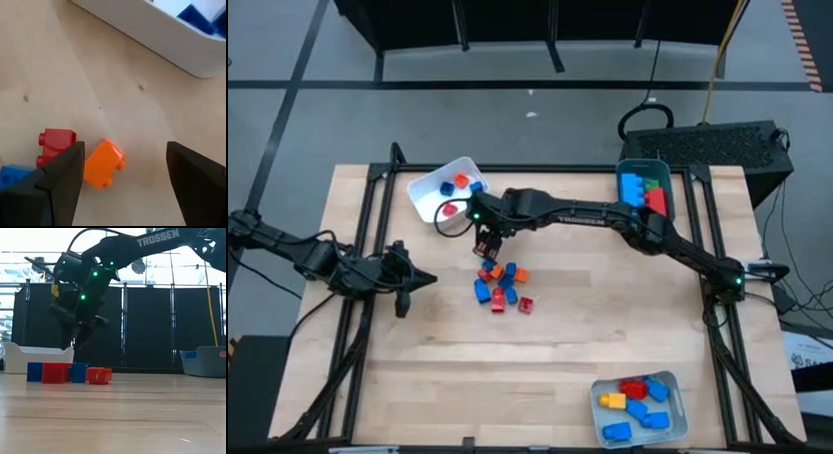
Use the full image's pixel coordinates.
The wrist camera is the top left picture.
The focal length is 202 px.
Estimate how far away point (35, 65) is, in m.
0.183
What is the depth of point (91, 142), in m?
0.174
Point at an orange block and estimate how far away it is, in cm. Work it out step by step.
Pixel: (102, 164)
Opposite edges: (89, 182), (118, 146)
Size in the image = sqrt((118 - 89)**2 + (182 - 146)**2) = 46 px
Real size ~ 3.3 cm
Depth = focal length * real size / size in the image = 202 * 3.3 / 46 = 14.5 cm
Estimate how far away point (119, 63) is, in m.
0.187
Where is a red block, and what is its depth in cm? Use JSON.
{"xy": [55, 144], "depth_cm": 14.3}
